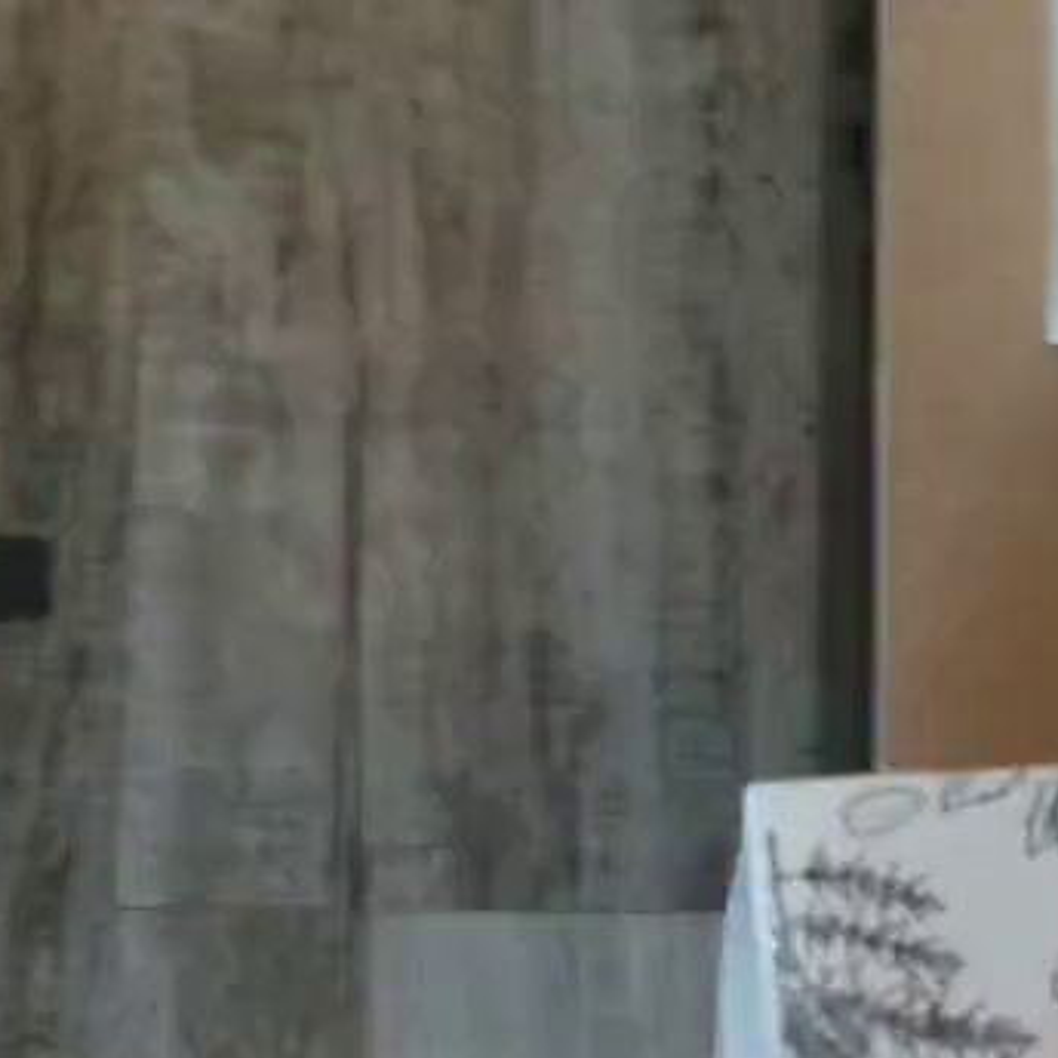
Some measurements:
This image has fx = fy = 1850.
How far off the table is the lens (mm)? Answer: 330
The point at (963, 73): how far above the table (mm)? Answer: 0
